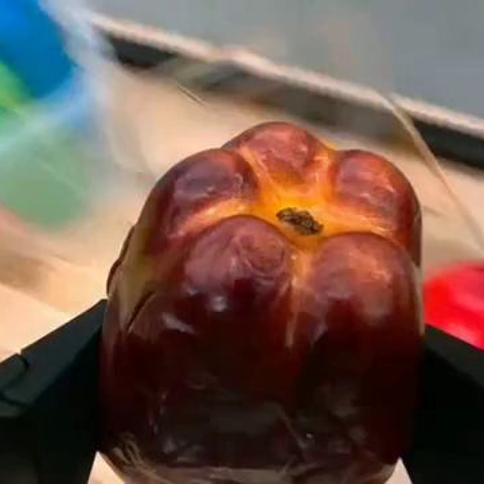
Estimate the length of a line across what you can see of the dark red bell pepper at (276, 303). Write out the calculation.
Actual size ~ 5.5 cm
Opposite edges: (108, 303), (421, 303)
Size in the image = 421 - 108 = 313 px
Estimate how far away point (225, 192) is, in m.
0.077
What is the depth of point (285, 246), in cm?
6.9
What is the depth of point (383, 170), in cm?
8.7
